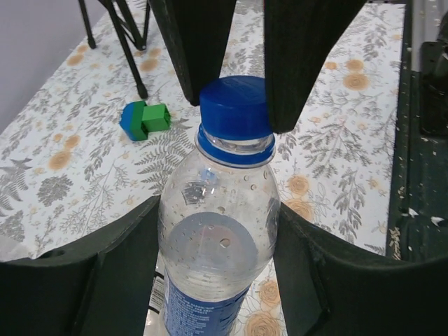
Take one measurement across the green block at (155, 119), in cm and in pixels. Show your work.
Real span ≈ 4.2 cm
Endpoints: (153, 105), (158, 130)
Apparent span = √((158 - 153)² + (130 - 105)²) = 25 px
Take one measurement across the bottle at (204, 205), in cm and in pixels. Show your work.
Real span ≈ 5.4 cm
Endpoints: (159, 205), (279, 205)
Apparent span = 279 - 159 = 120 px
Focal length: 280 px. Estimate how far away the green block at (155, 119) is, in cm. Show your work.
Distance = focal length · real span / apparent span = 280 · 4.2 / 25 = 47.0 cm
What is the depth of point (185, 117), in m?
0.49
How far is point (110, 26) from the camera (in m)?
0.69
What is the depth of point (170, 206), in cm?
11.8
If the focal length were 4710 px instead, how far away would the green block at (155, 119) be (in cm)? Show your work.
Distance = focal length · real span / apparent span = 4710 · 4.2 / 25 = 791.3 cm
